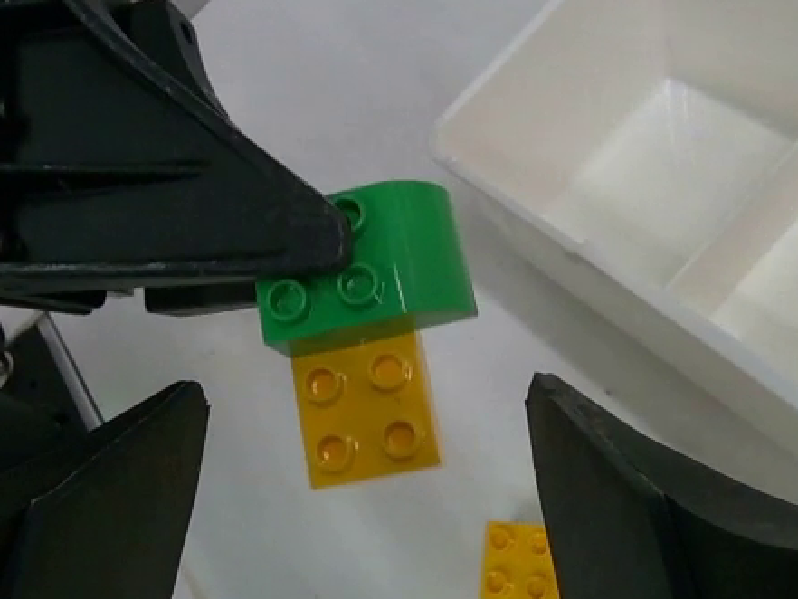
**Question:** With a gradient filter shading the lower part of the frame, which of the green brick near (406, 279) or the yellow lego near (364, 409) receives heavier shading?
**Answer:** The yellow lego

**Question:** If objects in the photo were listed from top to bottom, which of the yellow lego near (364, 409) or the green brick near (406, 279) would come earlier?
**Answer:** The green brick

